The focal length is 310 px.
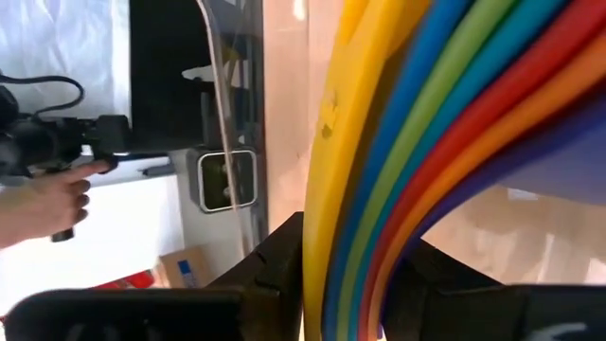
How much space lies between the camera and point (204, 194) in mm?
217

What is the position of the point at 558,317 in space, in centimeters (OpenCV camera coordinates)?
(2.9, 1.7, 3.6)

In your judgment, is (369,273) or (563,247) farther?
(563,247)

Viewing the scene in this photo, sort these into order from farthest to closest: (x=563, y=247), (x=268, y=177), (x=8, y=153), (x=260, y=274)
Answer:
(x=8, y=153) > (x=268, y=177) > (x=563, y=247) > (x=260, y=274)

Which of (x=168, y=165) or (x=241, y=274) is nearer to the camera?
(x=241, y=274)

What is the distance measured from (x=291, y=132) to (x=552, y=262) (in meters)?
0.159

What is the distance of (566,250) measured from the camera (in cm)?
10.7

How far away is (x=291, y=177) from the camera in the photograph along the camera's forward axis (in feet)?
0.739

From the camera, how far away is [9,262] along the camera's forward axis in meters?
2.834

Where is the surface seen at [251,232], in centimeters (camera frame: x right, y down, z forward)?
(-5.0, 5.3, 27.2)

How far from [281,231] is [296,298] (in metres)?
0.018

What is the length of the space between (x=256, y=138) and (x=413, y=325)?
195 millimetres

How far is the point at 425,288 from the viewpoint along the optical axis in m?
0.060

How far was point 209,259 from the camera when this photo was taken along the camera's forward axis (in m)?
2.880

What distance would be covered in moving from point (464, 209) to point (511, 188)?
2.1cm

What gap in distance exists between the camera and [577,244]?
0.342 ft

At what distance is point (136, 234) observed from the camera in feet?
11.168
